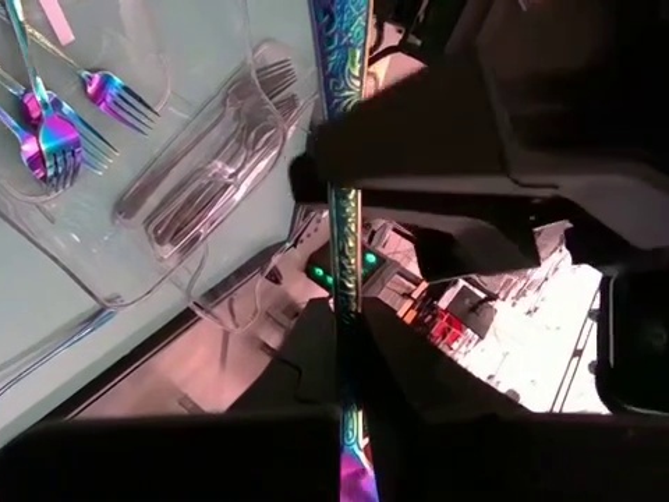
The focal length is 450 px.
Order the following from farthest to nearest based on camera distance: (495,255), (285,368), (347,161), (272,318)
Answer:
(272,318) > (495,255) > (347,161) > (285,368)

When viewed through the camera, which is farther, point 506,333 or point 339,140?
point 506,333

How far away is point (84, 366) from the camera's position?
45.2 cm

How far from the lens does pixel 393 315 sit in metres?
0.094

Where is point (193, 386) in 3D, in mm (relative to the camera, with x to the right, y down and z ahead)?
(-988, 947, 3066)

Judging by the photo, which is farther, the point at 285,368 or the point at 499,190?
the point at 499,190

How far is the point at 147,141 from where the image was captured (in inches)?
13.90

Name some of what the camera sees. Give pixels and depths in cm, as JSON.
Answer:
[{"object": "slim iridescent utensil", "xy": [340, 209], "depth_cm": 9.4}]

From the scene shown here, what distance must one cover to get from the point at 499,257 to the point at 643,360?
0.051 metres

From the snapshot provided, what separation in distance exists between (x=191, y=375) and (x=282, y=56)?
285.5 cm

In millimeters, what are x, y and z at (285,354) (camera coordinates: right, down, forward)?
(-8, 17, 75)

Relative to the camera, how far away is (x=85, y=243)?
0.358 metres

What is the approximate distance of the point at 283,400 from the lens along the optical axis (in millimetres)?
61

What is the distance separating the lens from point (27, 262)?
32.0 cm

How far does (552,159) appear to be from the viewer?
9.3cm

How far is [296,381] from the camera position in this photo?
6.6cm

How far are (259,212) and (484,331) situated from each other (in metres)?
3.470

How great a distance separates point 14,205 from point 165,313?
26.5cm
